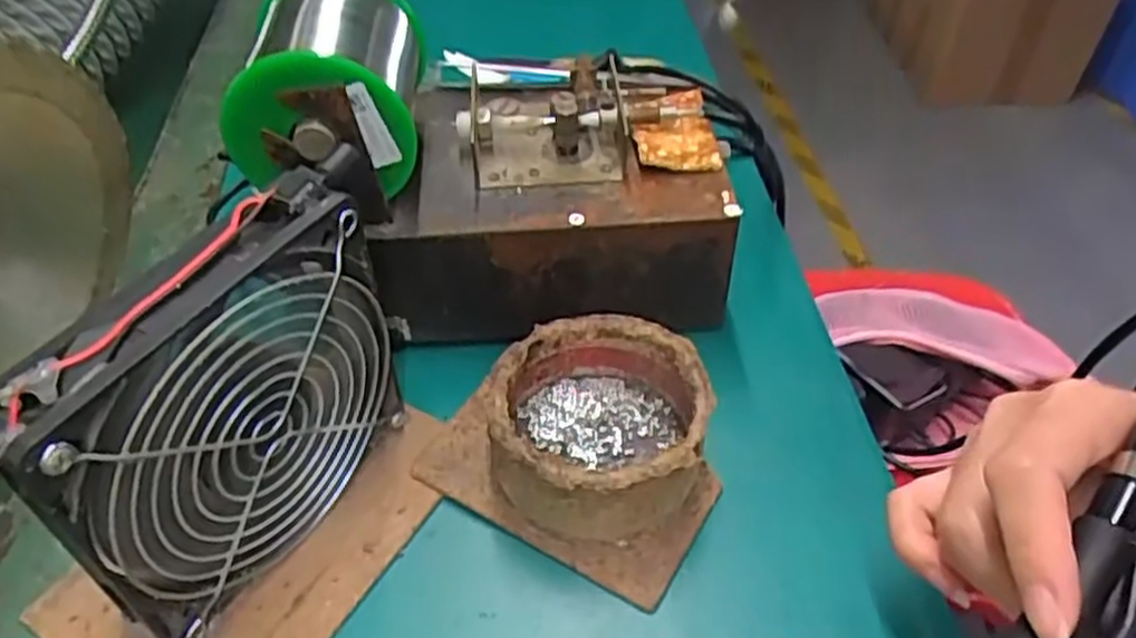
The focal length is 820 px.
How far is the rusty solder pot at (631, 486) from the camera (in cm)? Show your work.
Edges: (484, 406), (715, 406)
Actual span ≈ 8.9 cm
Span in the image = 715 - 484 = 231 px
Depth = focal length * actual span / span in the image = 820 * 8.9 / 231 = 31.6 cm
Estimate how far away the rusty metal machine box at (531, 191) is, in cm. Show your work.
Edges: (366, 229), (738, 226)
Actual span ≈ 17.3 cm
Span in the image = sqrt((738 - 366)^2 + (229 - 226)^2) = 372 px
Depth = focal length * actual span / span in the image = 820 * 17.3 / 372 = 38.1 cm
